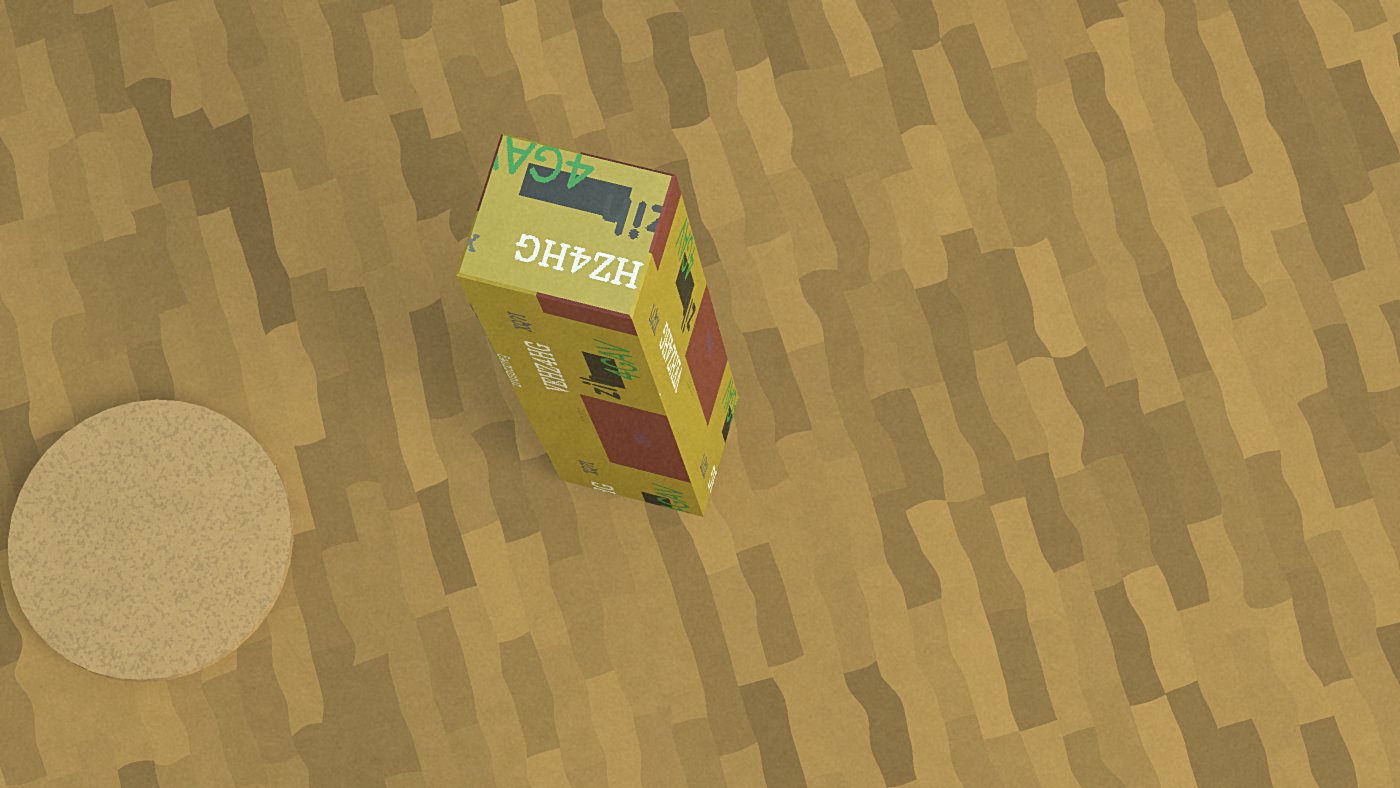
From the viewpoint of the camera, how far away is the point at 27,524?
978 millimetres

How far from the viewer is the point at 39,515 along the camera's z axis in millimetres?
979

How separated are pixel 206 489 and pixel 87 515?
37mm

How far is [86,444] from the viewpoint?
0.984 m

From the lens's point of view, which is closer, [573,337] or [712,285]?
[573,337]

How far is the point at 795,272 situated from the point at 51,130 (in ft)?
0.793

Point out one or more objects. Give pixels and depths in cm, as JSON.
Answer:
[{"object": "coaster", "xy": [150, 541], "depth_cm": 97.3}]

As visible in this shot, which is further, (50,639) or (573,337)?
(50,639)

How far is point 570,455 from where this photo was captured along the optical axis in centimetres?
93.5

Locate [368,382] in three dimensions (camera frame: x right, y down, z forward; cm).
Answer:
(-10.1, -0.4, 98.5)

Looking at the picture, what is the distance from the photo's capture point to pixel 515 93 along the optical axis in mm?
1008

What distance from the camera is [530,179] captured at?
79.1cm

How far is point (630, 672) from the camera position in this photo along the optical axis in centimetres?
95.2

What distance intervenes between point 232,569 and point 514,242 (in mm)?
224

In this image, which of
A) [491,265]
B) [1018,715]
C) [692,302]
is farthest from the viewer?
[1018,715]

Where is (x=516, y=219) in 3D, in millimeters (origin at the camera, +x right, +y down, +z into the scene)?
(-45, -43, 788)

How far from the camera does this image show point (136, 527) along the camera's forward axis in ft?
3.198

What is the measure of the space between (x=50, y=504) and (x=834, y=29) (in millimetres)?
282
